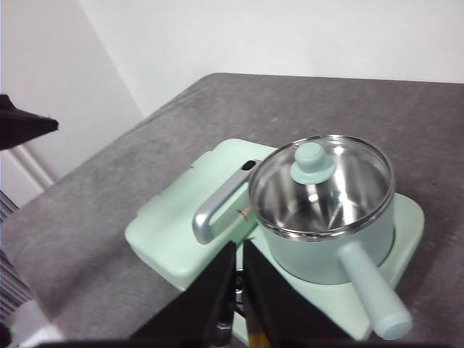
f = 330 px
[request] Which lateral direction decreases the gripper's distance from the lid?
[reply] right
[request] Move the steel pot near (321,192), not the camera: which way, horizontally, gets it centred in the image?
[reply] left
